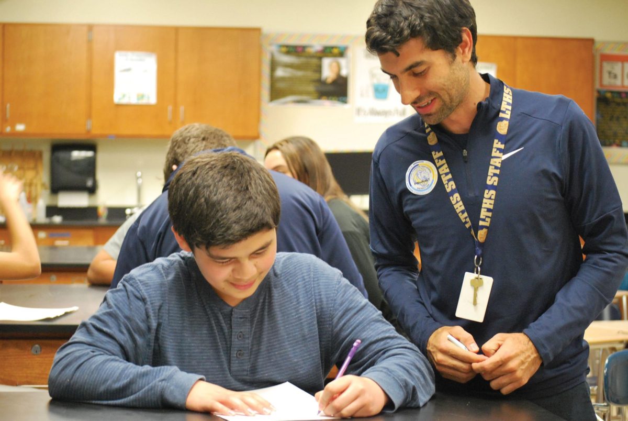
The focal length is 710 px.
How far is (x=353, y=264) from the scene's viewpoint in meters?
2.32

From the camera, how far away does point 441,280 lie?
5.12ft

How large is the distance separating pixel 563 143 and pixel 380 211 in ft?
1.45

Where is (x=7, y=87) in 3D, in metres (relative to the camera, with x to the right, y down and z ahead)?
(-2.72, -1.09, 6.28)

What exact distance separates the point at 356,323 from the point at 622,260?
573 mm

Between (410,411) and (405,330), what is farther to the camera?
(405,330)

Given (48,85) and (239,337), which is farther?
(48,85)

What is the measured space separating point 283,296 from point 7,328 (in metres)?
1.07

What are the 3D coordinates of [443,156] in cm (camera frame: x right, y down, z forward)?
(29, -12, 158)

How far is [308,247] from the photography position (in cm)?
223

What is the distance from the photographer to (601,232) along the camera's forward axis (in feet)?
4.88

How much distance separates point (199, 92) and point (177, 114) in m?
0.28

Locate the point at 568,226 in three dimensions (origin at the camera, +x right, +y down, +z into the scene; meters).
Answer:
(0.54, 0.04, 1.51)

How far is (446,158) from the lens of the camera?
1.58 meters

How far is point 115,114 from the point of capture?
248 inches

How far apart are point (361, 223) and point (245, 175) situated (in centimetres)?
164

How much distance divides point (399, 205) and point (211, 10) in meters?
5.47

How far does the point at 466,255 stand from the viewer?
5.01ft

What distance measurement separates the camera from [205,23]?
664cm

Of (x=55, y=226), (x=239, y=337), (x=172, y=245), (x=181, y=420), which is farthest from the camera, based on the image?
(x=55, y=226)

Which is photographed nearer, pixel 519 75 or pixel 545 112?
pixel 545 112

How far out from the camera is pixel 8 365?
7.50 ft

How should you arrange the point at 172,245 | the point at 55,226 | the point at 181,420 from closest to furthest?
1. the point at 181,420
2. the point at 172,245
3. the point at 55,226
